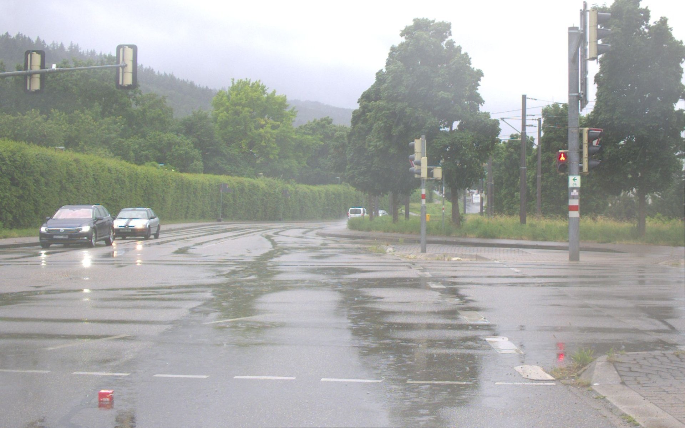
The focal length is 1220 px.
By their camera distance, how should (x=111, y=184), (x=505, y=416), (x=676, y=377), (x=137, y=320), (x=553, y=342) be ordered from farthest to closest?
(x=111, y=184) > (x=137, y=320) > (x=553, y=342) > (x=676, y=377) > (x=505, y=416)

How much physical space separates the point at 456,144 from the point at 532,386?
139 feet

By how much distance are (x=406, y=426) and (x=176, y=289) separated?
40.5ft

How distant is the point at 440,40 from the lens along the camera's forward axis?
52951mm

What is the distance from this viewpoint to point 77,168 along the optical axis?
60.6 m

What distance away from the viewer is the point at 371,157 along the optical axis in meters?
63.9

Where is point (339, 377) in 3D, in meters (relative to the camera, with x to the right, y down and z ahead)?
(0.00, 1.42, 10.45)

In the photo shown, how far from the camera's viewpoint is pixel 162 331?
1410 centimetres

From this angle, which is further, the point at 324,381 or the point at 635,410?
the point at 324,381

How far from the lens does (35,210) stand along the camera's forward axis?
54441 mm

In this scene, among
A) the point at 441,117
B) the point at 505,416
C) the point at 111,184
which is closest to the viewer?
the point at 505,416

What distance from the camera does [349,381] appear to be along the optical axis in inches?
397

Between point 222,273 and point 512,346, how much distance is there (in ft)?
42.6

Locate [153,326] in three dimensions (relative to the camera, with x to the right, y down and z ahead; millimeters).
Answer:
(-2158, 1350, 14159)

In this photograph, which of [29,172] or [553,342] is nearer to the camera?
[553,342]

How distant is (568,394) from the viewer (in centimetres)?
926

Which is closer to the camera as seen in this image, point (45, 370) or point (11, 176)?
point (45, 370)

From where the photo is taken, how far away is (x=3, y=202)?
5155 centimetres

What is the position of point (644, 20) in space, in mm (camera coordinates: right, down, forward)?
(11046, -6809, 44350)

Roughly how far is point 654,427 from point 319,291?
468 inches

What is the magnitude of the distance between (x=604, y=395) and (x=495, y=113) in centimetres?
4440

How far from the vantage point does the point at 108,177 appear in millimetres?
68396

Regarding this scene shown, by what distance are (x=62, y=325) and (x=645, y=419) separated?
8223 millimetres
